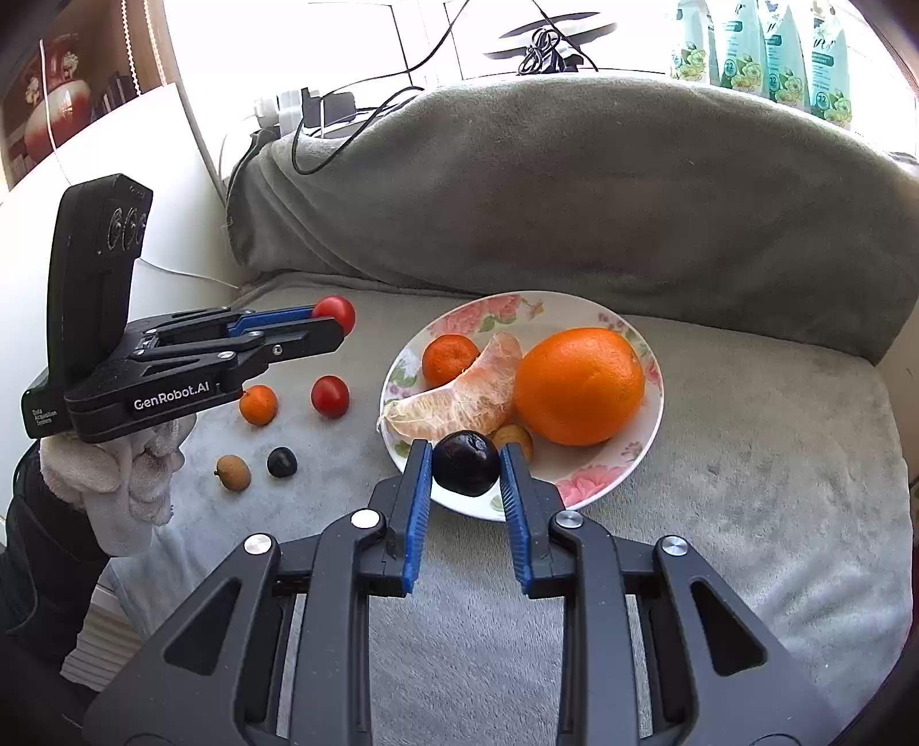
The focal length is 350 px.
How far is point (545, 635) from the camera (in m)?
0.131
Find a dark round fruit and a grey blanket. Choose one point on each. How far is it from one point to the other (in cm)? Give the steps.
Dark round fruit: at (464, 459), depth ≈ 11.3 cm
Grey blanket: at (722, 208), depth ≈ 17.8 cm
Offset across the image ≈ 22.7 cm
Depth offset = 17.8 − 11.3 = 6.5 cm
Distance = √(offset across the image² + depth offset²) = √(22.7² + 6.5²) = 23.6 cm
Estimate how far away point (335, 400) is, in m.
0.254
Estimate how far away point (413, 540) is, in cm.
7.4
